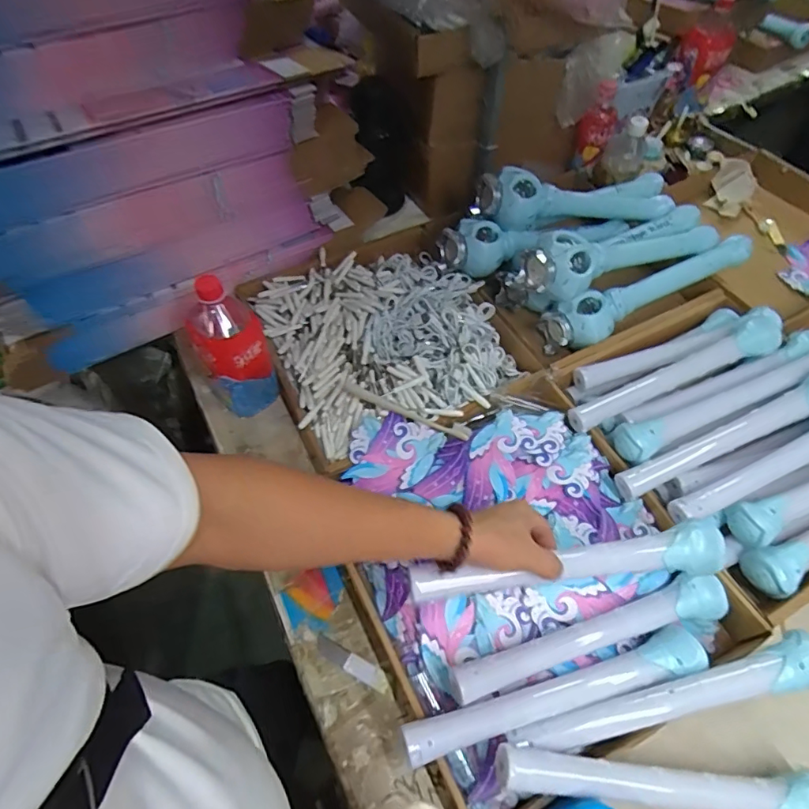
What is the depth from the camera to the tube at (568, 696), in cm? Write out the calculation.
Opposite edges: (405, 745), (700, 641)
Real size parallel to the image plane ≈ 29.5 cm
Apparent size = √((700 - 405)² + (745 - 641)²) = 313 px
Focal length ≈ 500 px
Depth = focal length · real size / apparent size = 500 · 29.5 / 313 = 47.1 cm
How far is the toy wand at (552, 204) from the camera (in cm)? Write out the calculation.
Opposite edges: (477, 197), (674, 205)
Real size parallel to the image plane ≈ 33.5 cm
Apparent size = √((674 - 477)² + (205 - 197)²) = 197 px
Depth = focal length · real size / apparent size = 500 · 33.5 / 197 = 85.0 cm
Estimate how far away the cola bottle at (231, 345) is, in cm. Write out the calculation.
Opposite edges: (197, 277), (264, 410)
Real size parallel to the image plane ≈ 19.6 cm
Apparent size = √((264 - 197)² + (410 - 277)²) = 149 px
Depth = focal length · real size / apparent size = 500 · 19.6 / 149 = 65.8 cm
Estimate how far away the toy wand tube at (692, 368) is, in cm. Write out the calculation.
Opposite edges: (575, 431), (781, 319)
Real size parallel to the image plane ≈ 31.4 cm
Apparent size = √((781 - 575)² + (431 - 319)²) = 234 px
Depth = focal length · real size / apparent size = 500 · 31.4 / 234 = 67.1 cm
